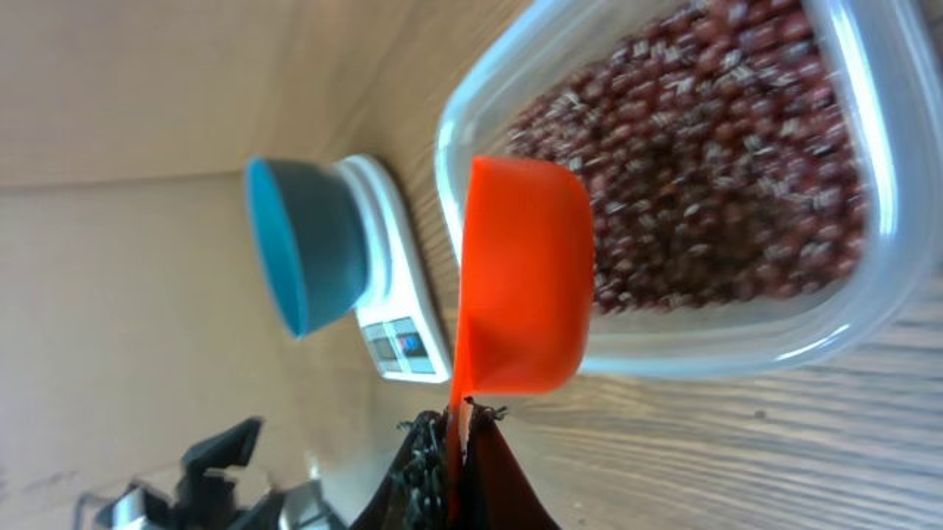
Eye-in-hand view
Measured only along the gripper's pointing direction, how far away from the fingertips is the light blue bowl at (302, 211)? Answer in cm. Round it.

approximately 28 cm

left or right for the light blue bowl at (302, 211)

left

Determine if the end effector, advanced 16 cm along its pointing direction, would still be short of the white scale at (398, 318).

yes

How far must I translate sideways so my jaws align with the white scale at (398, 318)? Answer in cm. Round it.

left: 6 cm

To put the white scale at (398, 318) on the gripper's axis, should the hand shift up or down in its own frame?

down

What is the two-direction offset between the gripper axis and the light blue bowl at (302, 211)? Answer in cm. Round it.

left: 13 cm and down: 4 cm

